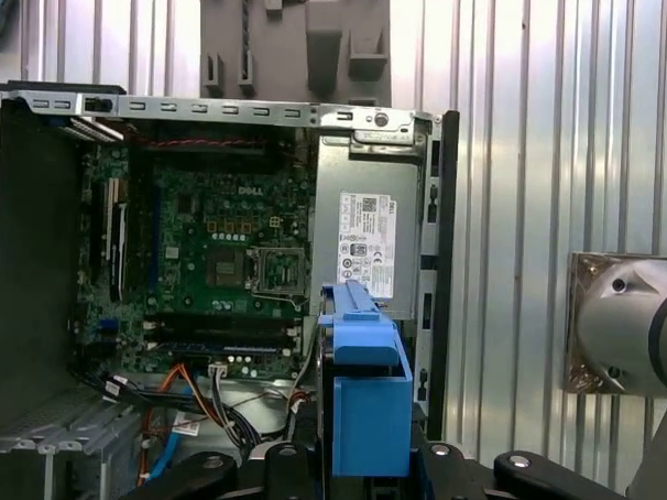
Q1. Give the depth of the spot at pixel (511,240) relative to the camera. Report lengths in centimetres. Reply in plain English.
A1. It's about 49.6 cm away.

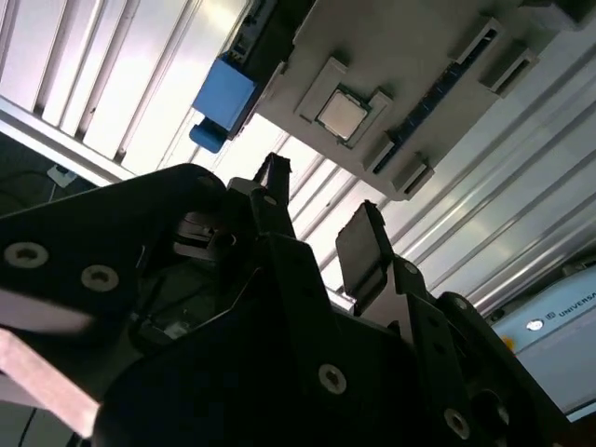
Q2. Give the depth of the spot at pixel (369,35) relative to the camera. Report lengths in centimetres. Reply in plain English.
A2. It's about 28.7 cm away.

